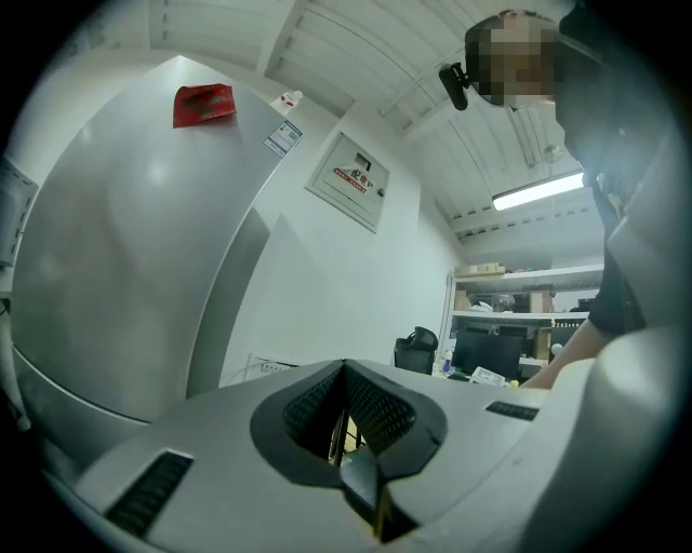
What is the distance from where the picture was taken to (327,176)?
79.5 cm

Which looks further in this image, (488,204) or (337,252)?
(488,204)

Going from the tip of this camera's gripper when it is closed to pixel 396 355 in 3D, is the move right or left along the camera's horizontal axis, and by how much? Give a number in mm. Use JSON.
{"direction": "right", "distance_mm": 321}

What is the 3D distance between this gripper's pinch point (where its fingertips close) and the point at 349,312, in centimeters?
72.7

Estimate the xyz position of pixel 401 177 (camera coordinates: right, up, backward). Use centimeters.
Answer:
(46.2, 82.5, -118.0)

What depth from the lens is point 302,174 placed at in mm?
724

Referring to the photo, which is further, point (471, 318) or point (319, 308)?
point (471, 318)

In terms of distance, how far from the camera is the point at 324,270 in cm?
76.2

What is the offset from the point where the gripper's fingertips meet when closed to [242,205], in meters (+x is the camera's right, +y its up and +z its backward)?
(-0.234, 0.212, -0.197)

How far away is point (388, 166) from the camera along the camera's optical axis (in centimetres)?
110.2

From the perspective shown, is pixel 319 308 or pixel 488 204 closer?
pixel 319 308

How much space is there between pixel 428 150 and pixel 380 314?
1.84m

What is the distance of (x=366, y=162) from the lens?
3.165 feet

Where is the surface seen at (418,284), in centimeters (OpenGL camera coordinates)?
(73.2, -7.2, -154.3)

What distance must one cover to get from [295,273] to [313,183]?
1.550ft

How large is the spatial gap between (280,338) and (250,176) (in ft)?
1.93

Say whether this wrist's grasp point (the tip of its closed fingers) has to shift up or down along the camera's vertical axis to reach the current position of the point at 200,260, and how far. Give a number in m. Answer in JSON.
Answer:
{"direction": "up", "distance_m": 0.086}

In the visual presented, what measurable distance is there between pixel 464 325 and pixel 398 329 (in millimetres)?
1811

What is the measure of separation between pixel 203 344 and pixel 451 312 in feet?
7.38

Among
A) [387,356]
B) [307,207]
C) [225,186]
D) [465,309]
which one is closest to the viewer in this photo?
[225,186]

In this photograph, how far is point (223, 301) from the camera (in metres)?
0.54

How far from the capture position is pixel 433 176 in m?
1.71

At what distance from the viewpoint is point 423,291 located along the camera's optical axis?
62.31 inches

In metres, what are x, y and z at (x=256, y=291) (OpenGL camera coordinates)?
(-0.350, -0.054, -0.595)

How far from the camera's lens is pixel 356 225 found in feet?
2.89

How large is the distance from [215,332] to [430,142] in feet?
7.55

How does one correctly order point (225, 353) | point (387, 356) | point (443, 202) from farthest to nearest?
point (443, 202), point (387, 356), point (225, 353)
